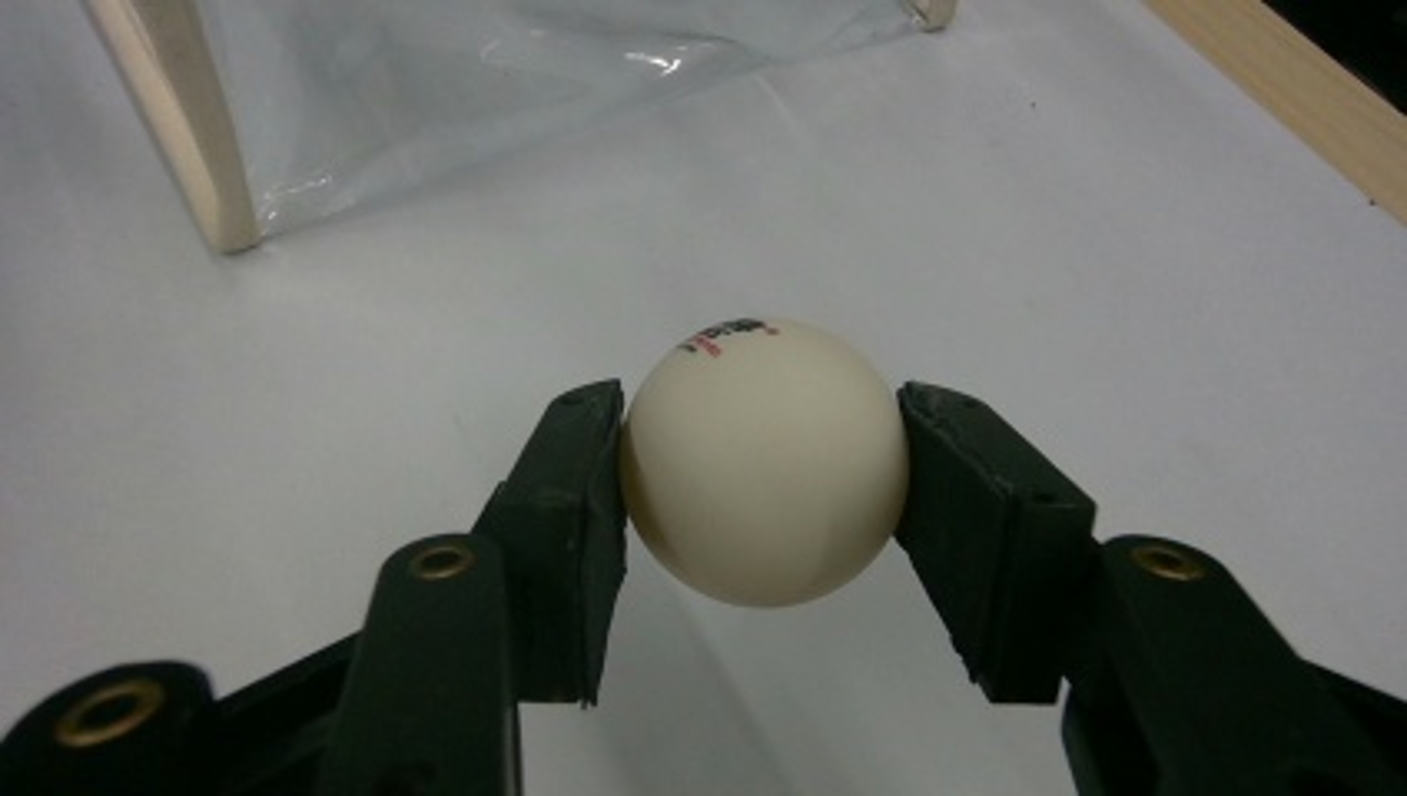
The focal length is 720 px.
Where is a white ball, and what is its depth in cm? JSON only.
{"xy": [764, 452], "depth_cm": 7.0}
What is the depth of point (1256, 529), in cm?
18.1
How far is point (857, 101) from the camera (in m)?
0.235
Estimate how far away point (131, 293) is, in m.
0.174
